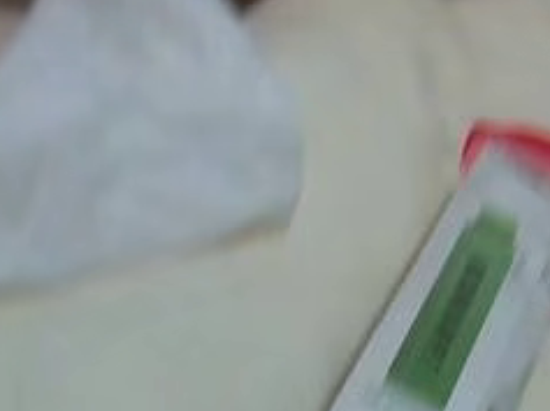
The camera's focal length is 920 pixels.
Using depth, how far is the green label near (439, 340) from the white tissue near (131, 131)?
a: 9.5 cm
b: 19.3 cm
a
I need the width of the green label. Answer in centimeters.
1.5 cm
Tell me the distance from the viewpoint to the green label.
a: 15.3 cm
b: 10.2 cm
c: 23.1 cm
c
